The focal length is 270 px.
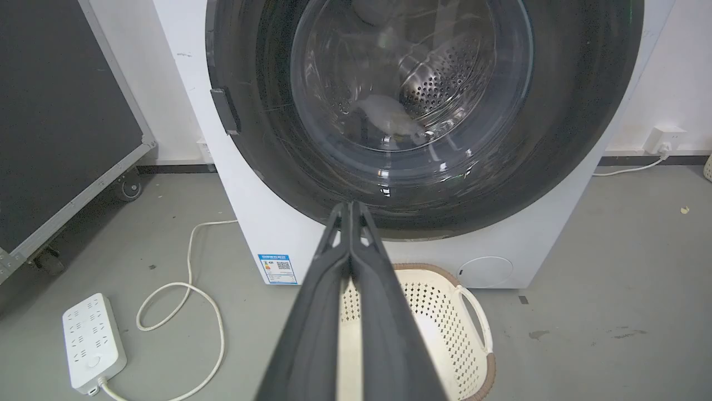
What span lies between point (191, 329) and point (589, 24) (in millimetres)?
856

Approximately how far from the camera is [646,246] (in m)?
0.69

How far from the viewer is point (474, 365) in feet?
1.37

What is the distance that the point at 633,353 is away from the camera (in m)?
0.50

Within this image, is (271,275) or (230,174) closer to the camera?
(230,174)

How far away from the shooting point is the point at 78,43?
30.21 inches

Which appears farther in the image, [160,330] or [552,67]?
[160,330]

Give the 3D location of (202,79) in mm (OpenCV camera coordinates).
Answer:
(-206, -155, 359)

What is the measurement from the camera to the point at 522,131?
1.146ft

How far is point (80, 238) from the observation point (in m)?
0.89

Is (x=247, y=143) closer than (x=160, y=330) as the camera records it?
Yes

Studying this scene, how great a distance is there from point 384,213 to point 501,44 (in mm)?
273

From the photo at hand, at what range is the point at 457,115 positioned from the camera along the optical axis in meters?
0.40

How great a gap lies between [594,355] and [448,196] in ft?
1.54

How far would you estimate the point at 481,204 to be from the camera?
15.90 inches

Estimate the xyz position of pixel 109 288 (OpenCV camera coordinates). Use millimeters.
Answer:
(-671, 259, 714)

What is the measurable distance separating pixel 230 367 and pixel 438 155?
1.888 feet
